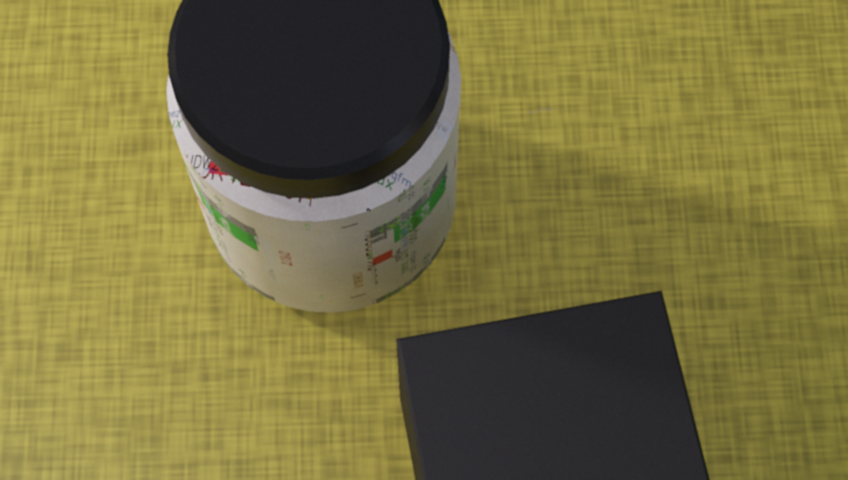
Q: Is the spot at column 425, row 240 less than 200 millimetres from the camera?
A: No
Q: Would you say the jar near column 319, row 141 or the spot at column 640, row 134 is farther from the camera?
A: The spot at column 640, row 134
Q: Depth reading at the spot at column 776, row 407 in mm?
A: 429 millimetres
